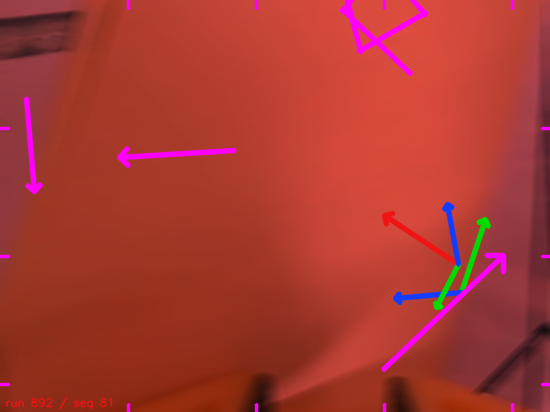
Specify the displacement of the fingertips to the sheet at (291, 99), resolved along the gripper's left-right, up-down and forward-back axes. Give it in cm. 0.6cm left, 3.9cm up and 2.1cm forward
